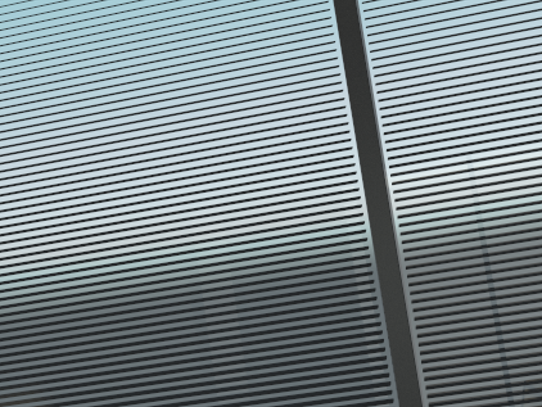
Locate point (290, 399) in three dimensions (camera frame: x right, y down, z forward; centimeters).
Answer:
(4, 43, 253)

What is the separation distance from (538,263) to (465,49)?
1.59 ft

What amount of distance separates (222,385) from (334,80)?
73cm

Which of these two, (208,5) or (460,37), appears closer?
(460,37)

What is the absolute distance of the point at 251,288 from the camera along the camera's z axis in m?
2.56

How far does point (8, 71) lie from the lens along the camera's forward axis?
2720 millimetres

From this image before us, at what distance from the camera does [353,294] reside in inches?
97.4

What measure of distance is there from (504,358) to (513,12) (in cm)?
74

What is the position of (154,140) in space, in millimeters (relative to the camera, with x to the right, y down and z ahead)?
(-267, -145, 2628)

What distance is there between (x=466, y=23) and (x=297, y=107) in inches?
16.3

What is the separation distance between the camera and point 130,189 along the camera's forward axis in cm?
260

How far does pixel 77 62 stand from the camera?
2680 mm

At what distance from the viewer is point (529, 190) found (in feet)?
7.89

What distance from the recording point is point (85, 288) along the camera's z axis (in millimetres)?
2651

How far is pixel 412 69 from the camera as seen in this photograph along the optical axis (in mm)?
2462

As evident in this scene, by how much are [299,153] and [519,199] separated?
50 cm

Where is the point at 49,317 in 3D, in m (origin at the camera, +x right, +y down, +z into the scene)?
(-0.51, 0.27, 2.67)

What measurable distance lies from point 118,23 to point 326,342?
88 centimetres

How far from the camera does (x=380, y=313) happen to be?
98.1 inches
